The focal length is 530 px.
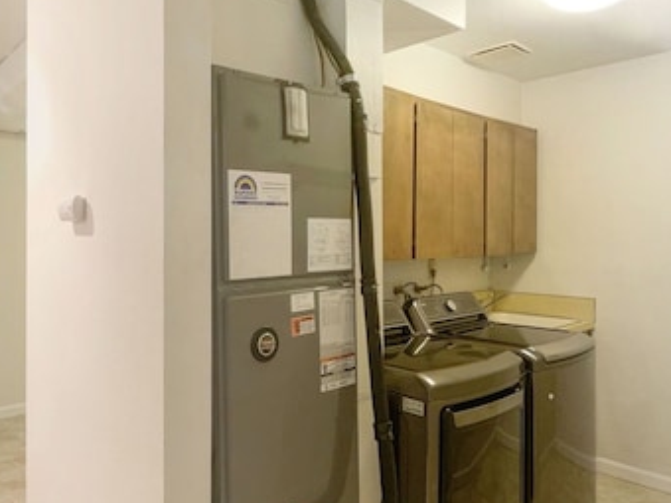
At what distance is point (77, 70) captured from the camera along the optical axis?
1.51 metres

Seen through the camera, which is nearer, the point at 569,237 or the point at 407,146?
the point at 407,146

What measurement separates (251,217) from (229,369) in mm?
428

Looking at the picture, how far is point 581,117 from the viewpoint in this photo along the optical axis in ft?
13.0

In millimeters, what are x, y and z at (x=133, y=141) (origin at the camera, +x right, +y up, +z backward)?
(-512, 279, -1259)

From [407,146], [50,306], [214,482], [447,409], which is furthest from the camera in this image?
[407,146]

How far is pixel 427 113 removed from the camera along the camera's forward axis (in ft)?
9.17

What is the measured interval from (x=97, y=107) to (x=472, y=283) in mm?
2971

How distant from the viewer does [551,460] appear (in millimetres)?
2521

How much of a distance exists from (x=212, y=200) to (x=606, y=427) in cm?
351

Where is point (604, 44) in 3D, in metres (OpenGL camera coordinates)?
(1.45, 1.16, -3.45)

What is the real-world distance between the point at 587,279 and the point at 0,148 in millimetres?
4504

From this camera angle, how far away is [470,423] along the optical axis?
79.5 inches

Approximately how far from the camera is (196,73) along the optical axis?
1.23 metres

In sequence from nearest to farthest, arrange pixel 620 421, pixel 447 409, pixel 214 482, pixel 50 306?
pixel 214 482 < pixel 50 306 < pixel 447 409 < pixel 620 421

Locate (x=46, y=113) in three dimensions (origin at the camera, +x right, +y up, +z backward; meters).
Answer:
(-1.02, 0.49, -1.70)

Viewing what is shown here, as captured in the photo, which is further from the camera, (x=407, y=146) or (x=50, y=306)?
(x=407, y=146)

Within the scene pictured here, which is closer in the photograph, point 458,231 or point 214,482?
point 214,482

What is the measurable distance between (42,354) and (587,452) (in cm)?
255

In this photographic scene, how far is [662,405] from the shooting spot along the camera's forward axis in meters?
3.71

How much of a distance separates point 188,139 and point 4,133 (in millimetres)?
3762

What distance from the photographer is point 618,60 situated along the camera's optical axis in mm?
3779

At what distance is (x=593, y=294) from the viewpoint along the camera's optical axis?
3923 millimetres
